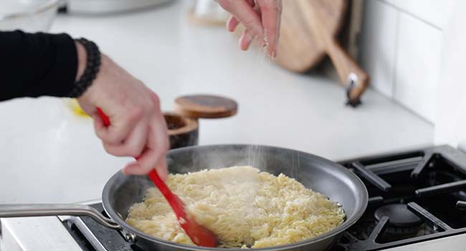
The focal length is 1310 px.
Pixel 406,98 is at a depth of 2.12 m.
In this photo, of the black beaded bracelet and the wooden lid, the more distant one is the wooden lid.
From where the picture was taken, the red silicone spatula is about 1.55 m away.
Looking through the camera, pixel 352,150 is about 1.97 m away.
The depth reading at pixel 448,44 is 1.85 m.
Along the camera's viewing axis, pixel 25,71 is 1.41 m out.
